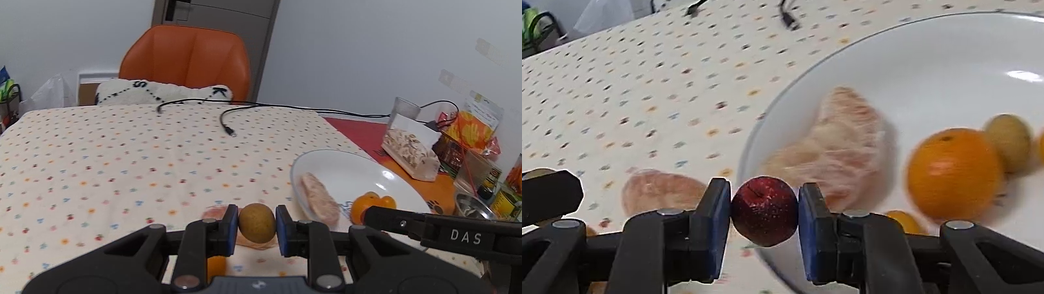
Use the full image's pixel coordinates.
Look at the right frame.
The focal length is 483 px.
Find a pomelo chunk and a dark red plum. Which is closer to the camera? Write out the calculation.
Pomelo chunk: pixel (834, 146), depth ≈ 23.0 cm
Dark red plum: pixel (765, 209), depth ≈ 12.2 cm
Comparison: 12.2 < 23.0
Closer: dark red plum
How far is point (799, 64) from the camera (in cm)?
36.5
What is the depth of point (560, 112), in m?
0.431
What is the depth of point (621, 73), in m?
0.463
